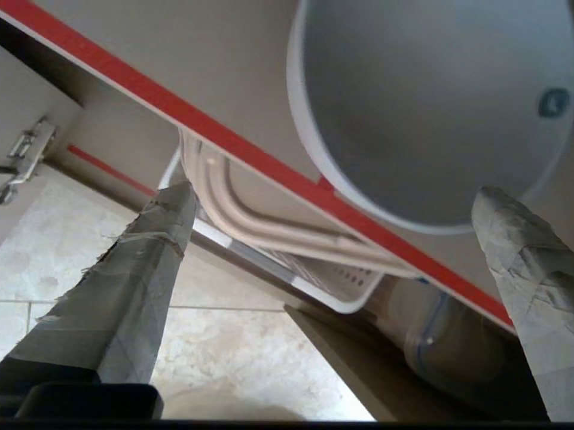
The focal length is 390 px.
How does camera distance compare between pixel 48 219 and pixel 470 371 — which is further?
pixel 48 219

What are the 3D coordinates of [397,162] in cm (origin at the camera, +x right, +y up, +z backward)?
(4.9, 2.4, -17.1)

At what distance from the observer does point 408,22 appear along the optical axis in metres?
0.169

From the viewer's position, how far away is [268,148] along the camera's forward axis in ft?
0.593

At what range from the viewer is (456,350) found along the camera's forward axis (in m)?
0.464

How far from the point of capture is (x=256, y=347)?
27.44 inches

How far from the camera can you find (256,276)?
56.8 cm

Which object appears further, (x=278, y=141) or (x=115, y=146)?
(x=115, y=146)

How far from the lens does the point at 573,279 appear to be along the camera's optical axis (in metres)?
0.085

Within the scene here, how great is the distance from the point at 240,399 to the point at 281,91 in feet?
2.137

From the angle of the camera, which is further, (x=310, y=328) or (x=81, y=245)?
(x=81, y=245)

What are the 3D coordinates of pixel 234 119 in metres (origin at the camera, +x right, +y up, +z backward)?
(-0.024, 0.043, -0.175)

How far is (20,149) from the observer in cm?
42.3

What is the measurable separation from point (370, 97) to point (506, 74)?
0.191 feet

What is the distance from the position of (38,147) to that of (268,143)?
0.361 metres

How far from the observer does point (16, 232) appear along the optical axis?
1.924 feet

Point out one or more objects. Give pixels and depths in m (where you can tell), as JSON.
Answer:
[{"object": "clear container", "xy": [446, 346]}, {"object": "dish", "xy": [433, 108], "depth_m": 0.175}]

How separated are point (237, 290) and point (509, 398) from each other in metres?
0.435
